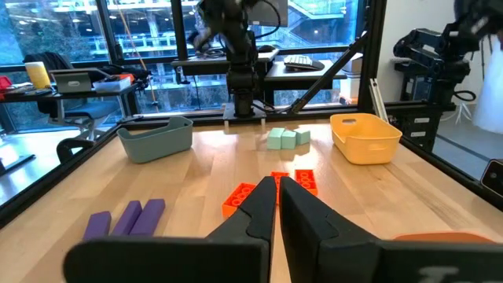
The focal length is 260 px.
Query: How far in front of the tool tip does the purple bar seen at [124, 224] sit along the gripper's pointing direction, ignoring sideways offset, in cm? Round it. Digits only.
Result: 18
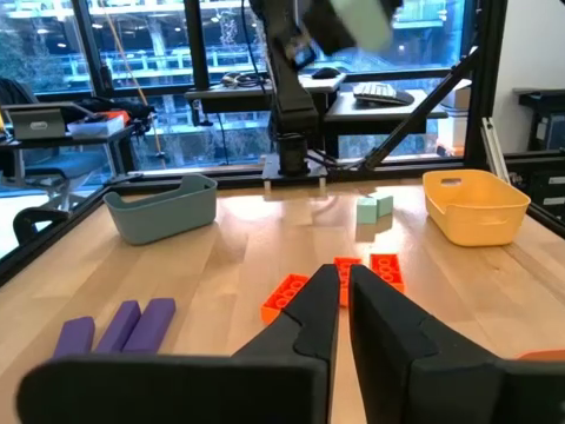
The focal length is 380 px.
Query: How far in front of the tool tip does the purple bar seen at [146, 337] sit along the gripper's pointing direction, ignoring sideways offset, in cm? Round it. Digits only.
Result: 19
